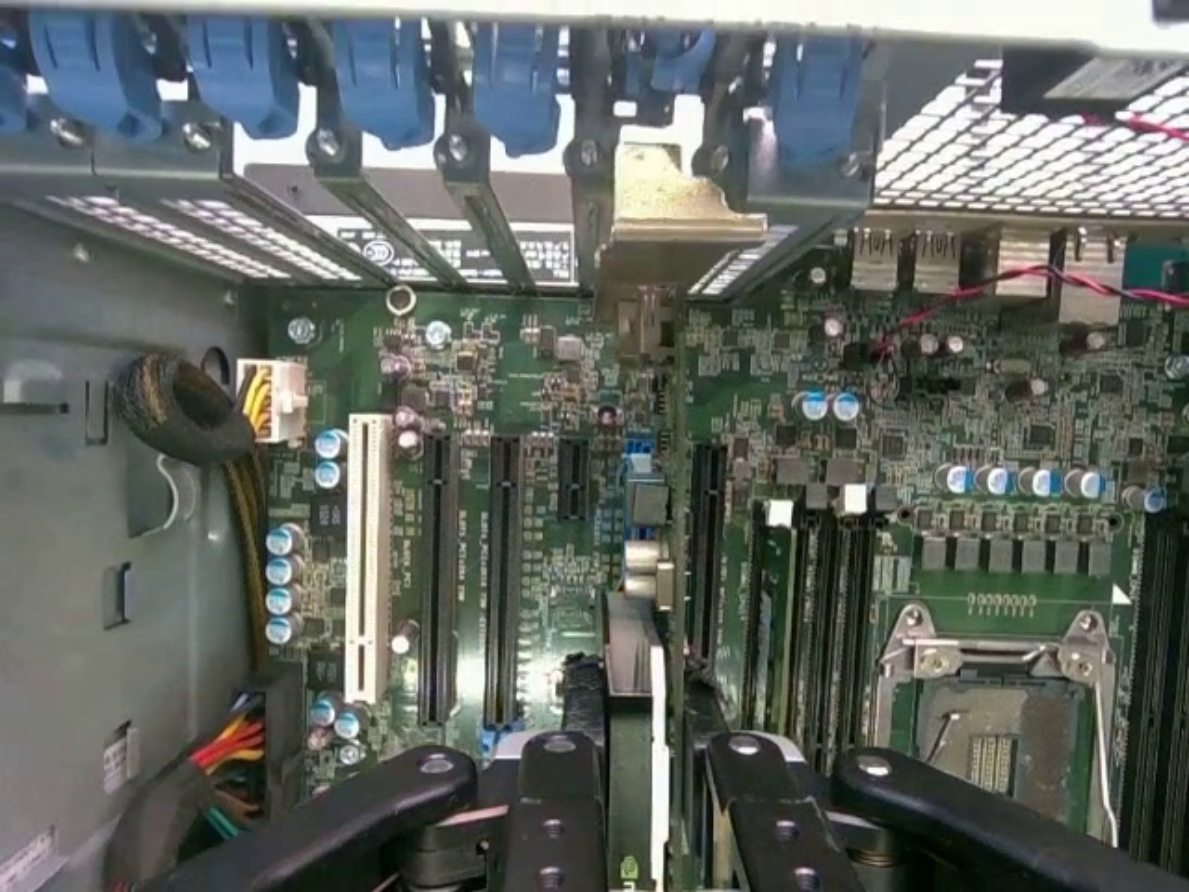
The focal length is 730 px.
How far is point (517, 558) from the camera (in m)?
0.227
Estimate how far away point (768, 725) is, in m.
0.228
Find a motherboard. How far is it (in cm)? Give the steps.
Position in the image: (918, 502)
Edges: (270, 504), (1143, 555)
Apparent span = √((1143 - 270)² + (555 - 504)²) = 874 px
Real span ≈ 27.4 cm
Depth = focal length × real span / apparent span = 730 × 27.4 / 874 = 22.9 cm
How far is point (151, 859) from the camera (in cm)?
16.4
